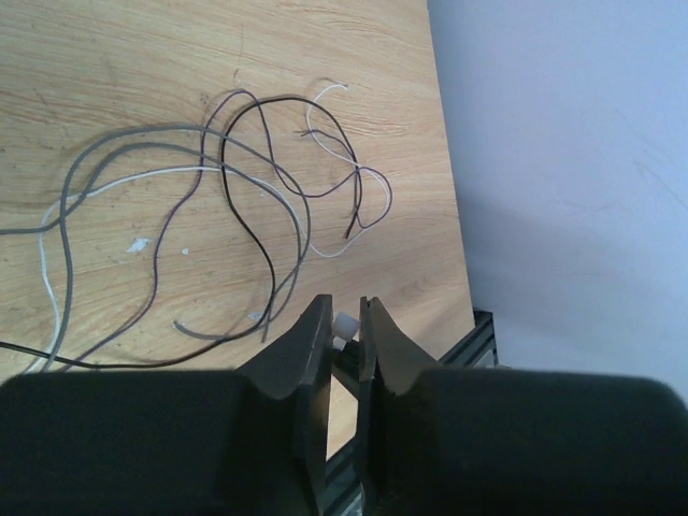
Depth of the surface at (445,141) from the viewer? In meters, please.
0.677m.
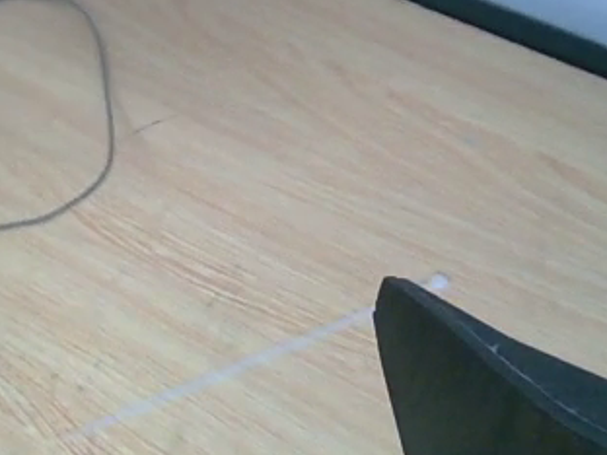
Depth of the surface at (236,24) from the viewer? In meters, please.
0.532m.
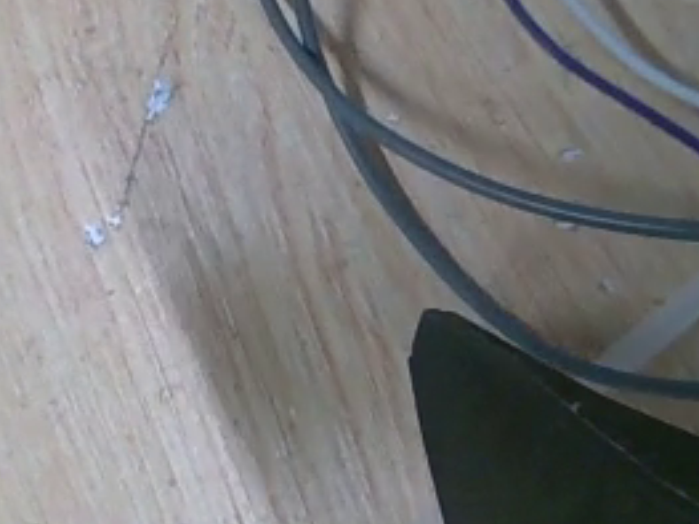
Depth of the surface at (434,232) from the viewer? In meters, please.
0.179m.
